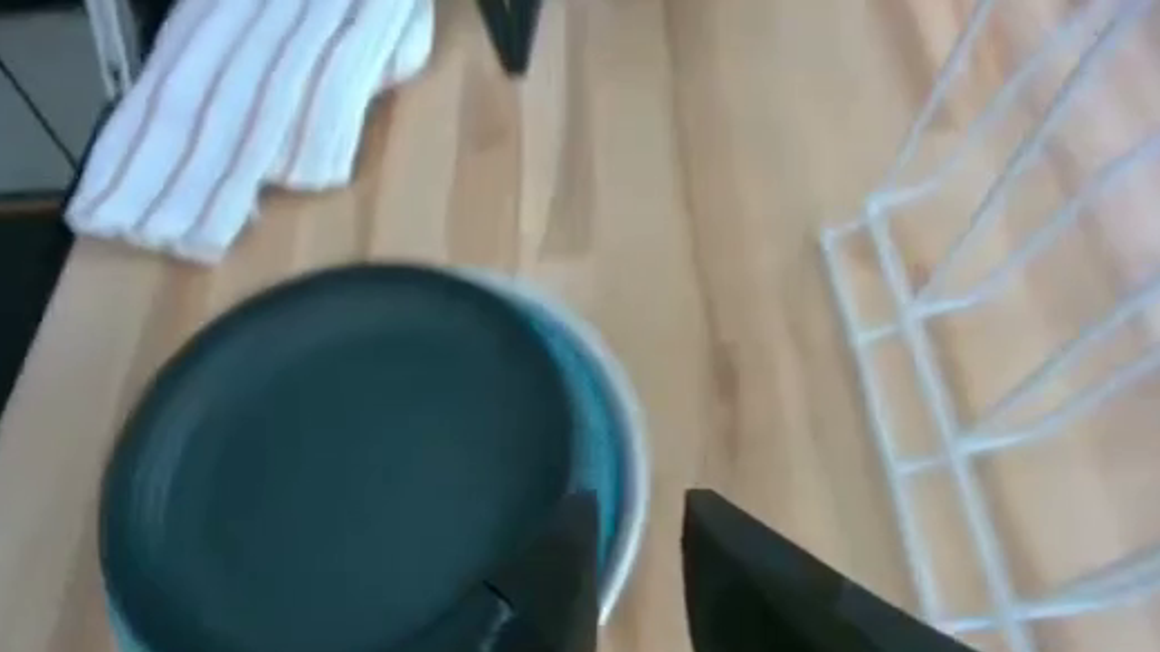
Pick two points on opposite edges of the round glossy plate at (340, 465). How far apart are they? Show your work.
Physical size ~ 19.8 cm
Edges: (117, 616), (531, 326)
Size in the image = sqrt((531 - 117)**2 + (616 - 326)**2) = 505 px
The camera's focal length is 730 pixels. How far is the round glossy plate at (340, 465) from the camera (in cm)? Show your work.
Depth = focal length * physical size / size in the image = 730 * 19.8 / 505 = 28.6 cm
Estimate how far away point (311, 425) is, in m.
0.328
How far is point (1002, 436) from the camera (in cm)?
33.5
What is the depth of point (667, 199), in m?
0.422
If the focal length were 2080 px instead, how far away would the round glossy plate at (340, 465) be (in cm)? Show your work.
Depth = focal length * physical size / size in the image = 2080 * 19.8 / 505 = 81.6 cm
